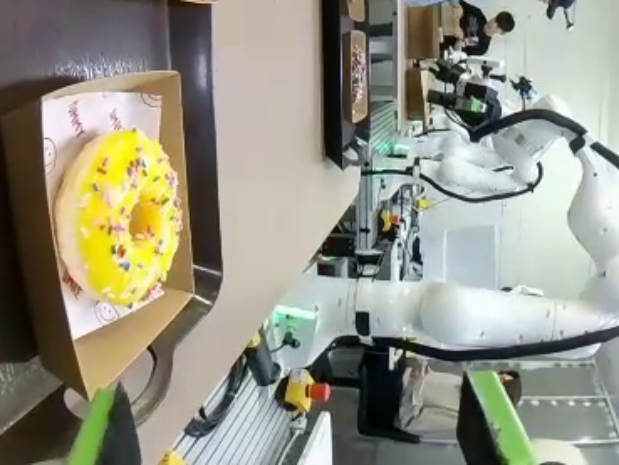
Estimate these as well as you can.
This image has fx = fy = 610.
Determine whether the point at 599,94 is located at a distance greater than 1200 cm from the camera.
nope
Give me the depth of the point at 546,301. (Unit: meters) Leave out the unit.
1.073
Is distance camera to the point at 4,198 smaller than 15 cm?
nope
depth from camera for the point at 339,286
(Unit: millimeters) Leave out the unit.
1161
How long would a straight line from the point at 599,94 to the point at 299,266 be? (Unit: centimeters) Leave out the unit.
476.8
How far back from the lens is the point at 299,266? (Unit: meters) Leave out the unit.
0.815
